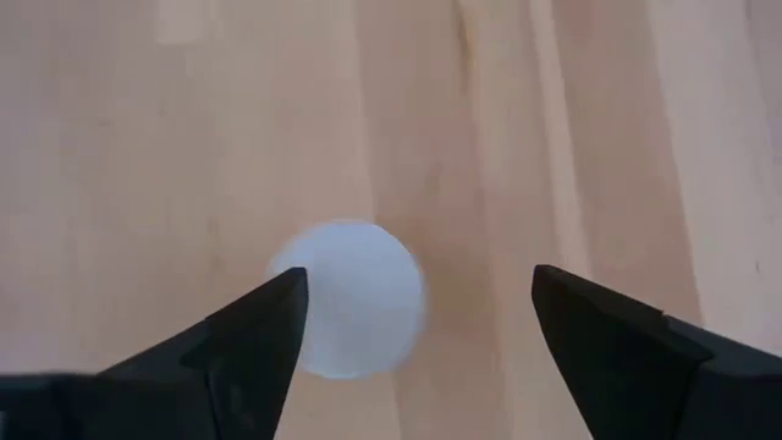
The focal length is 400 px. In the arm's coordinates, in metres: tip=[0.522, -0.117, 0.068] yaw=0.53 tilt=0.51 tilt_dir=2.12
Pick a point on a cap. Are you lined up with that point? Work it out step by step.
Cap: pixel (348, 297)
Where the gripper would land: (426, 286)
Gap right in the picture ≈ -0.023 m
Gap up in the picture ≈ -0.003 m
Picture right, in the arm's axes = (cos(yaw), sin(yaw)) = (cos(0.53), sin(0.53)) = (0.863, 0.506)
Picture up, in the arm's axes = (-sin(yaw), cos(yaw)) = (-0.506, 0.863)
Move = gap right × picture right + gap up × picture up = -0.023 × (0.863, 0.506) + (-0.003) × (-0.506, 0.863) = (-0.018, -0.014) m
Target = tip + move = (0.522, -0.117) + (-0.018, -0.014) = (0.504, -0.131) m
Distance to move = √((-0.018)² + (-0.014)²) = 0.023 m
Lined up (within 0.02 m)? 0.023 ≥ 0.02, so no
